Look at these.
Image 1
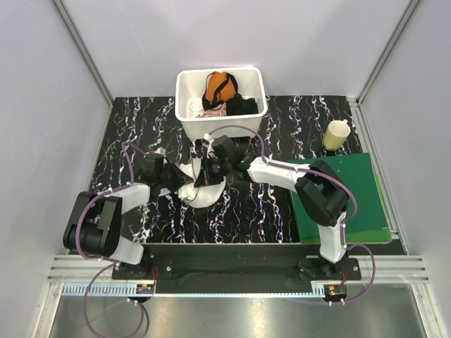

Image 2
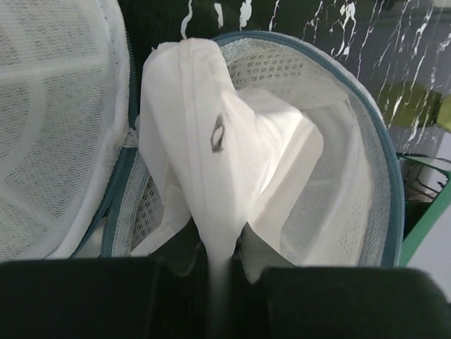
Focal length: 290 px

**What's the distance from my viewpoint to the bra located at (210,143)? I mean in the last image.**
Approximately 9.5 centimetres.

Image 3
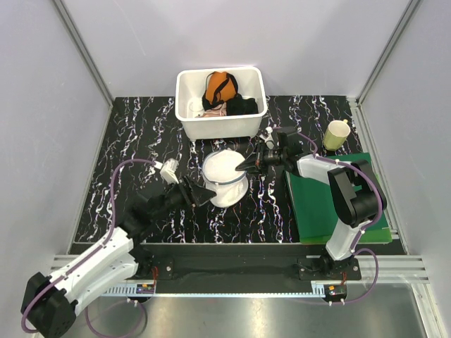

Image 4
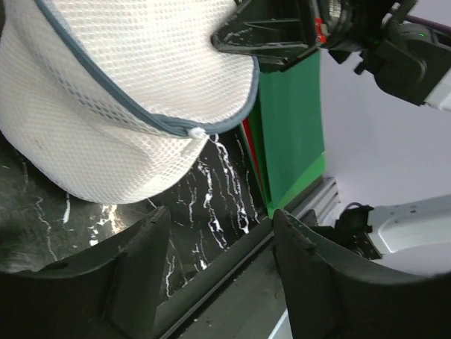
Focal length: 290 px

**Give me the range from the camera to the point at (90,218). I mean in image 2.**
Approximately 13.2 centimetres.

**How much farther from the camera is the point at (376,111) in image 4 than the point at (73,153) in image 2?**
58.7 centimetres.

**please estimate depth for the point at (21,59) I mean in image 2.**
Approximately 10.0 centimetres.

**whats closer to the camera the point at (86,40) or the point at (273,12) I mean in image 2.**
The point at (86,40).

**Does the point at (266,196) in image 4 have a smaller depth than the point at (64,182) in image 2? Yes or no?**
No.

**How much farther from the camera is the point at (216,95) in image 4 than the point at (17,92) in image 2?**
8.7 centimetres.

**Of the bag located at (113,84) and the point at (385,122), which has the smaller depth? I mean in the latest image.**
The bag located at (113,84).

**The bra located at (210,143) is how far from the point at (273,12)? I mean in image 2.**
Approximately 12.4 centimetres.

